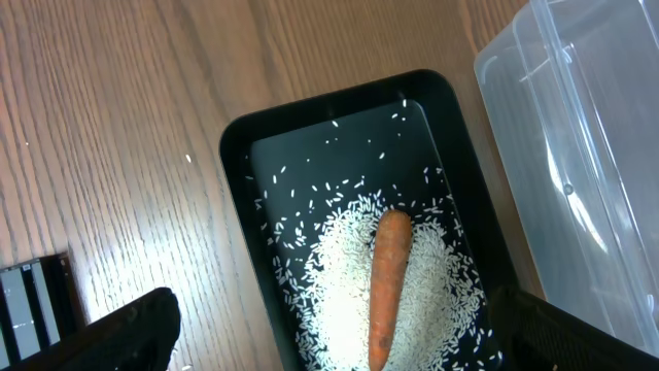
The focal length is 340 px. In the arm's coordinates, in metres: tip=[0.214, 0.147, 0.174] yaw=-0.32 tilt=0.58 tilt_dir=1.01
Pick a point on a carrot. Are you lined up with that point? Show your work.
Carrot: at (394, 228)
Where the gripper would land: (295, 251)
Gap right in the picture ~ 0.075 m
Gap up in the picture ~ 0.019 m
Picture right, in the arm's axes = (cos(yaw), sin(yaw)) = (cos(-0.32), sin(-0.32)) = (0.949, -0.315)
Picture up, in the arm's axes = (-sin(yaw), cos(yaw)) = (0.315, 0.949)
Move = gap right * picture right + gap up * picture up = 0.075 * (0.949, -0.315) + 0.019 * (0.315, 0.949) = (0.077, -0.006) m
Target = tip + move = (0.214, 0.147) + (0.077, -0.006) = (0.291, 0.141) m
Length of the move = sqrt(0.077**2 + (-0.006)**2) = 0.077 m
Lined up (within 0.02 m)? 0.077 >= 0.02, so no
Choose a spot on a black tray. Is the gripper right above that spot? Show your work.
Black tray: at (286, 134)
Where the gripper would land: (295, 251)
Gap right in the picture ~ -0.010 m
Gap up in the picture ~ 0.097 m
Picture right, in the arm's axes = (cos(yaw), sin(yaw)) = (cos(-0.32), sin(-0.32)) = (0.949, -0.315)
Picture up, in the arm's axes = (-sin(yaw), cos(yaw)) = (0.315, 0.949)
Move = gap right * picture right + gap up * picture up = -0.010 * (0.949, -0.315) + 0.097 * (0.315, 0.949) = (0.021, 0.095) m
Target = tip + move = (0.214, 0.147) + (0.021, 0.095) = (0.235, 0.242) m
Length of the move = sqrt(0.021**2 + 0.095**2) = 0.097 m
Lined up (within 0.02 m)? 0.097 >= 0.02, so no
